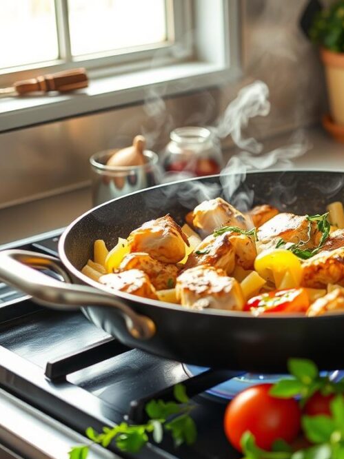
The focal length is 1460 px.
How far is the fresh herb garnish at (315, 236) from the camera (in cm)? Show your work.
Edges: (327, 213), (298, 257)
Physical span: about 4.0 cm
Span in pixels = sqrt((327 - 298)^2 + (257 - 213)^2) = 53 px
Depth = focal length * physical span / span in pixels = 1460 * 4.0 / 53 = 110.2 cm
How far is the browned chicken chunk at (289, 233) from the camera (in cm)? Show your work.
Edges: (256, 233), (315, 230)
Physical span: about 4.5 cm
Span in pixels = sqrt((315 - 256)^2 + (233 - 230)^2) = 59 px
Depth = focal length * physical span / span in pixels = 1460 * 4.5 / 59 = 111.4 cm
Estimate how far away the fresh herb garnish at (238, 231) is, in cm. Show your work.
Edges: (214, 232), (257, 239)
Physical span: about 3.2 cm
Span in pixels = sqrt((257 - 214)^2 + (239 - 232)^2) = 44 px
Depth = focal length * physical span / span in pixels = 1460 * 3.2 / 44 = 106.2 cm
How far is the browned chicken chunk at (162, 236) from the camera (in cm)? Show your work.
Edges: (128, 239), (187, 239)
Physical span: about 4.3 cm
Span in pixels = 187 - 128 = 59 px
Depth = focal length * physical span / span in pixels = 1460 * 4.3 / 59 = 106.4 cm
